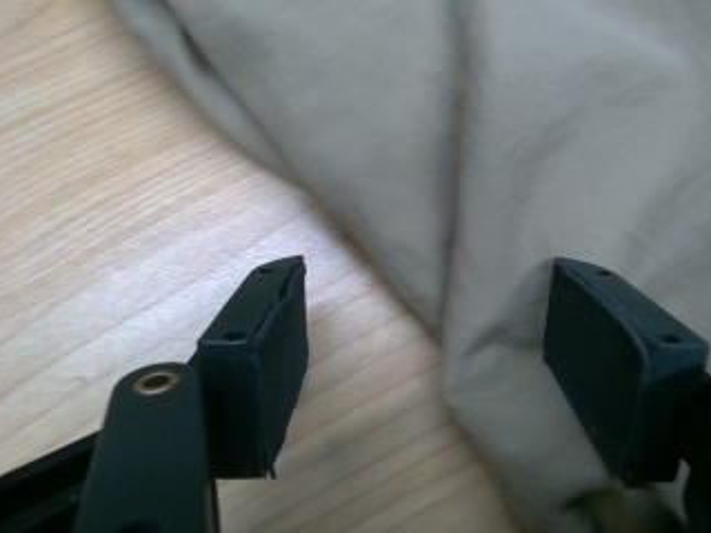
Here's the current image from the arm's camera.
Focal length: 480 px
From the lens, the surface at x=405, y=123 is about 4.2 inches away.
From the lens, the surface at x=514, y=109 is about 4.1 inches away.
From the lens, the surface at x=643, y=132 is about 4.3 inches away.
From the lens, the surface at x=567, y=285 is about 3.4 inches away.
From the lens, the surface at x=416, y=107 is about 4.2 inches away.
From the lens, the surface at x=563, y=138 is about 4.1 inches away.
